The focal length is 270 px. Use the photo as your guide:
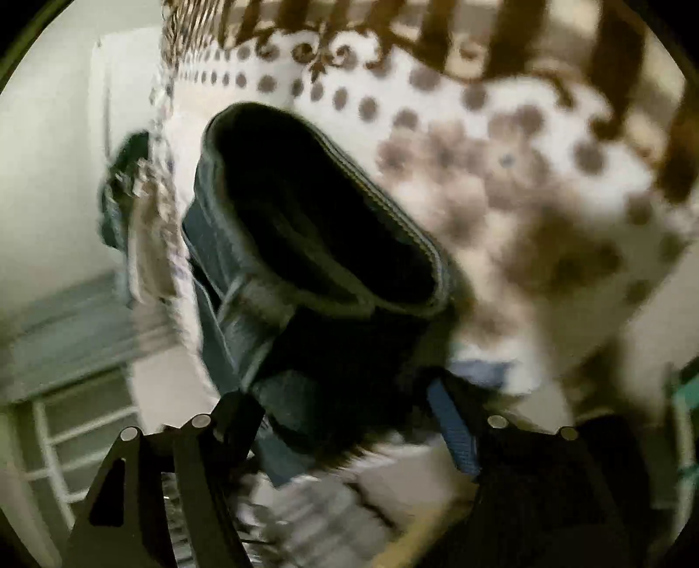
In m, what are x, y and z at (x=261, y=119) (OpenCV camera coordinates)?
(-0.035, -0.071, 0.086)

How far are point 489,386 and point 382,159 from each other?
8.3 centimetres

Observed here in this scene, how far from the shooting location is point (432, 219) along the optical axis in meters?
0.073

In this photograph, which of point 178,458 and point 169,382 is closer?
point 178,458

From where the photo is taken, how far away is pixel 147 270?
1.753 feet

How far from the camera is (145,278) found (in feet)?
1.773

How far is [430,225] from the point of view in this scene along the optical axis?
0.245ft

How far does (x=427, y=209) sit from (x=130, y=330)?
7.471ft

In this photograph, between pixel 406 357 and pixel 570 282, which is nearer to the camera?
pixel 570 282

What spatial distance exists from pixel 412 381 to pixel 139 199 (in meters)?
0.667

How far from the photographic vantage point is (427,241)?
76 mm

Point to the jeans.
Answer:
(315, 244)

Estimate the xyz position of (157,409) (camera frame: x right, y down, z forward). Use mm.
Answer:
(-1304, 759, 1377)

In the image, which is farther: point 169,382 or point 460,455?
point 169,382

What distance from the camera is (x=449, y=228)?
7.0cm

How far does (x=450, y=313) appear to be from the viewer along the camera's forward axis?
8.1 cm

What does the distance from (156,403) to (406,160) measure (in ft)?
6.685

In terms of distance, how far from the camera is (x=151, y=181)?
0.451 m
